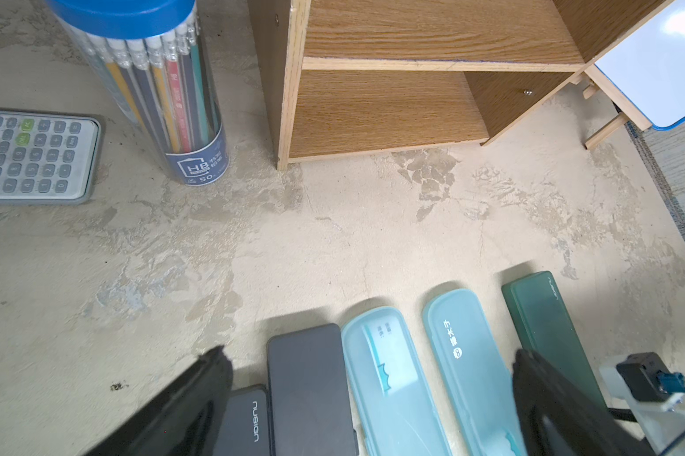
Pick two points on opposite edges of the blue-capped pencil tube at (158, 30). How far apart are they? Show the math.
Actual size ~ 6.8 cm
Endpoints: (97, 74), (196, 4)
Size in pixels = sqrt((196 - 97)**2 + (74 - 4)**2) = 121 px
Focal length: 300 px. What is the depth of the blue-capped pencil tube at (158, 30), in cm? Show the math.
Depth = focal length * actual size / size in pixels = 300 * 6.8 / 121 = 16.9 cm
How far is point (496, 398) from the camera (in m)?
0.323
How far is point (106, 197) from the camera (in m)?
0.284
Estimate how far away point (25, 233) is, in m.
0.256
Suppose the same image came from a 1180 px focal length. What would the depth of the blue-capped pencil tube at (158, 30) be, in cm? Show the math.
Depth = focal length * actual size / size in pixels = 1180 * 6.8 / 121 = 66.3 cm
